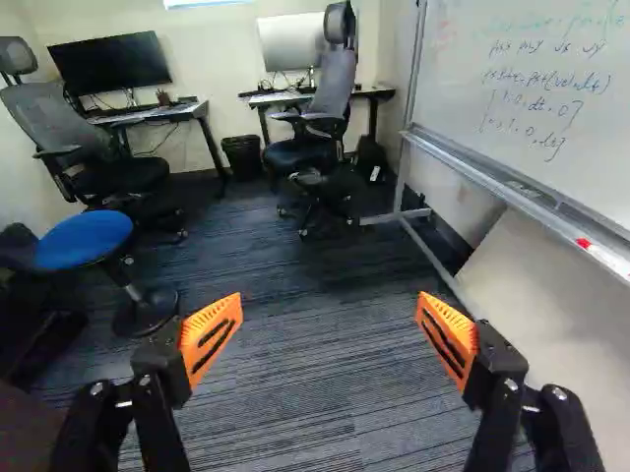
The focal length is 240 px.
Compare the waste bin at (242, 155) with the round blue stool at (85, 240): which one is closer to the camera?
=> Pretty sure it's the round blue stool.
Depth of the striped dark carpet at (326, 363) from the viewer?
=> 1.01 m or so.
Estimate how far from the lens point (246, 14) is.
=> About 1.85 m.
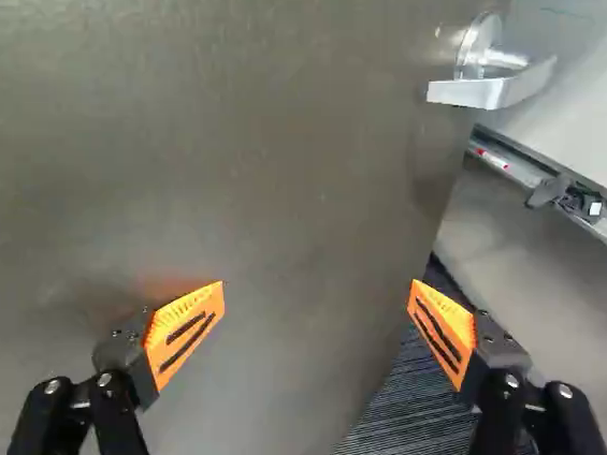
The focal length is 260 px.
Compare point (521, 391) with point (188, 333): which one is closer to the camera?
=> Pretty sure it's point (521, 391).
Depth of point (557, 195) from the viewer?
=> 0.56 m or so.
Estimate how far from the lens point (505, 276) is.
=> About 0.98 m.
